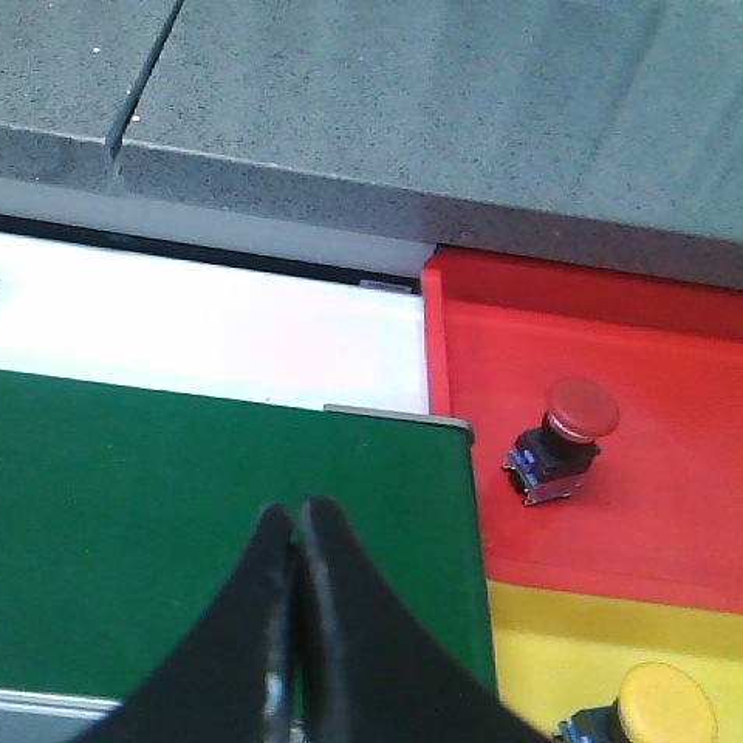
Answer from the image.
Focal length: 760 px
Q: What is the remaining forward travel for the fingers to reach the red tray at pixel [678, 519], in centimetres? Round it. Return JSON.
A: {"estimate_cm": 29}
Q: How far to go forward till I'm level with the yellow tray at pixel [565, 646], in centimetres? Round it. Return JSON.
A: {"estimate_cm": 22}
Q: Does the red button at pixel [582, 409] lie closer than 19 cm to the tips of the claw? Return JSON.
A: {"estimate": false}
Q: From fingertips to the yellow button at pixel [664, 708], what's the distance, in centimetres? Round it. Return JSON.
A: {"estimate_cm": 26}
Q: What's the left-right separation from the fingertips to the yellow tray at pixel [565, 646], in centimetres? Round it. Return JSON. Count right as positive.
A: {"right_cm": 13}
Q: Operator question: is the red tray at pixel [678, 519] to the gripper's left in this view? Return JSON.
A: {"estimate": false}
